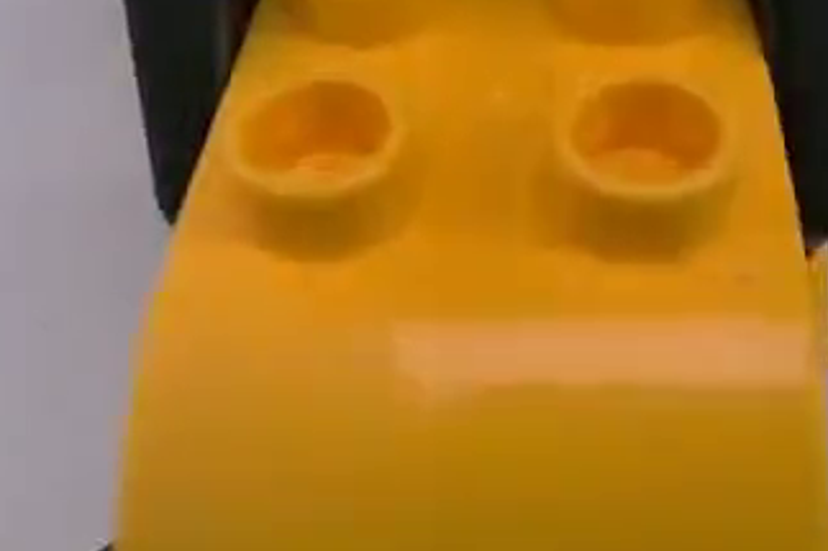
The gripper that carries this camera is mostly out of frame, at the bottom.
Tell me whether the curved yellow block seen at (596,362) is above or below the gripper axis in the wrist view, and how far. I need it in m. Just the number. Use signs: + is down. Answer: -0.043
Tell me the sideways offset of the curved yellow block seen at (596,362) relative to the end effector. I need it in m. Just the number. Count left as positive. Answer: -0.002
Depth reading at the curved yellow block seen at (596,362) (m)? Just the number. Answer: 0.049
